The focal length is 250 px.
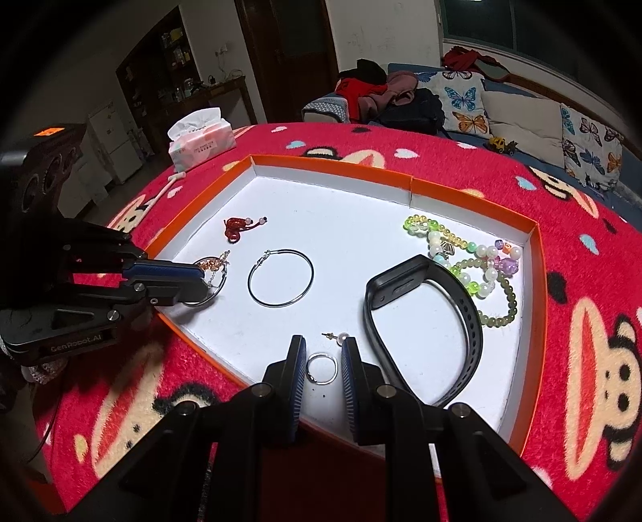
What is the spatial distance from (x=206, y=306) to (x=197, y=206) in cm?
11.3

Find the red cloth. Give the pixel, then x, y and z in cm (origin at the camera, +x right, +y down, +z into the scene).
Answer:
(441,161), at (14.8, -14.4, 25.4)

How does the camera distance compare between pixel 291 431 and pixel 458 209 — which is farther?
pixel 458 209

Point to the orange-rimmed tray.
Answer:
[348,231]

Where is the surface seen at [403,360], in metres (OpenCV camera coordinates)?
(0.046, 0.047, 0.130)

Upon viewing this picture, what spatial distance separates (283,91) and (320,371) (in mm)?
2562

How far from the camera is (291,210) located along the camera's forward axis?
0.222 m

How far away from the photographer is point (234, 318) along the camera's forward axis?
0.163 meters

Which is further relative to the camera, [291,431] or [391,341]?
[391,341]

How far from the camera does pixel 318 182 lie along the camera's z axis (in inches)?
9.35

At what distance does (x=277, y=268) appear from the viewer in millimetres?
184

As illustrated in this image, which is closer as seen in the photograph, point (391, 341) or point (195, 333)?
point (391, 341)

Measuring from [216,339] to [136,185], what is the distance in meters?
3.738

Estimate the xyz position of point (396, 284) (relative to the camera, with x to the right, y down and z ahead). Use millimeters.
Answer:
(43, 4, 138)

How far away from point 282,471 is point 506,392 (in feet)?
0.445

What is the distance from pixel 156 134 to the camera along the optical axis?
178.5cm

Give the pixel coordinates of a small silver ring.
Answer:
(322,368)

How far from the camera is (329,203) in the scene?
0.220 meters

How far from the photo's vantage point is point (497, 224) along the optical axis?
16.3 cm

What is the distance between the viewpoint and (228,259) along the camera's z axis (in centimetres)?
19.8

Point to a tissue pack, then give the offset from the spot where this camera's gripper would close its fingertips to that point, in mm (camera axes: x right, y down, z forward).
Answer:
(201, 139), offset (-209, -276, 211)
